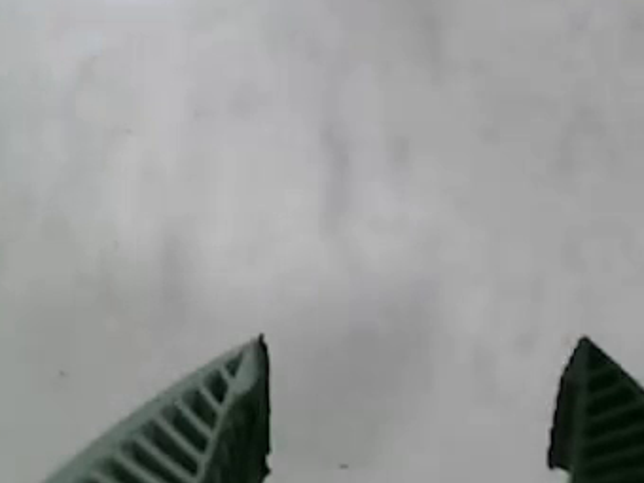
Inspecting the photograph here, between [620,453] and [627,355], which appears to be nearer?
[620,453]

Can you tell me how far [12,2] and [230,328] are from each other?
8.5cm

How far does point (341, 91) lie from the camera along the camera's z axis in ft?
0.55

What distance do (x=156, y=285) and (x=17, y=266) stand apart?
2.9cm

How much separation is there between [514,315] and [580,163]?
0.03 m

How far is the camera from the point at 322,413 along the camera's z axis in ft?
0.53

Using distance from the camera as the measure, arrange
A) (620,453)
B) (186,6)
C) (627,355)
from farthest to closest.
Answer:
(186,6) → (627,355) → (620,453)

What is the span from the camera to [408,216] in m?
0.16

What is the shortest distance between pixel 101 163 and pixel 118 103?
0.043ft

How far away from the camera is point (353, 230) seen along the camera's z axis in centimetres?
16.4

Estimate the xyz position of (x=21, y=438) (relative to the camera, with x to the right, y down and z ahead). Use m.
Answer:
(-0.058, 0.038, 0.168)

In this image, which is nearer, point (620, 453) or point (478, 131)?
point (620, 453)

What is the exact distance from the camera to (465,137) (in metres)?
0.16

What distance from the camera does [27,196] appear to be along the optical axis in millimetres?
175

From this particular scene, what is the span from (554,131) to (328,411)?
0.07 metres

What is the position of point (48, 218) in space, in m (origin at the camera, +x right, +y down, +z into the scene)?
(-0.056, -0.005, 0.174)

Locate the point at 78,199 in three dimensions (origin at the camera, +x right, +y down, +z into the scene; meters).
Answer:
(-0.049, -0.008, 0.173)

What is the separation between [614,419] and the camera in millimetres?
101

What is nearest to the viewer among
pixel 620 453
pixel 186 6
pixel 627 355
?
pixel 620 453

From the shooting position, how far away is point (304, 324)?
6.42 inches

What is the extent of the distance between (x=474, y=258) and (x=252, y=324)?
44 mm

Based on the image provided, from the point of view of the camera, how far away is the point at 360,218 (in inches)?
6.46
